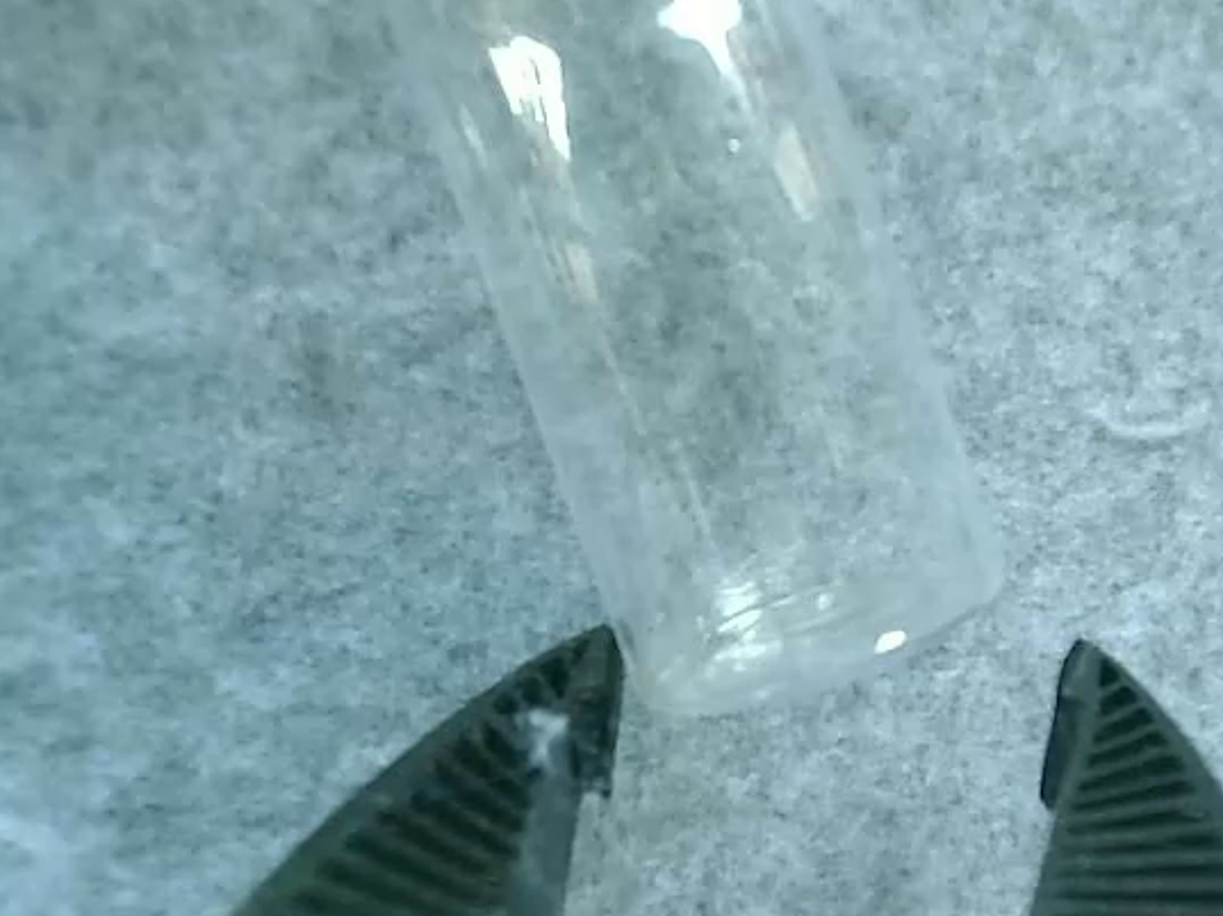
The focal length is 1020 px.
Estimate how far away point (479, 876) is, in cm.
8.8
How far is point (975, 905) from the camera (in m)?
0.137
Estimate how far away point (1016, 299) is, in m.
0.140
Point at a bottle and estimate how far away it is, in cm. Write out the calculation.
Position in the image: (643, 135)
Edges: (506, 335), (873, 207)
Size in the image = √((873 − 506)² + (335 − 207)²) = 389 px
Actual size ≈ 5.1 cm
Depth = focal length × actual size ÷ size in the image = 1020 × 5.1 ÷ 389 = 13.4 cm
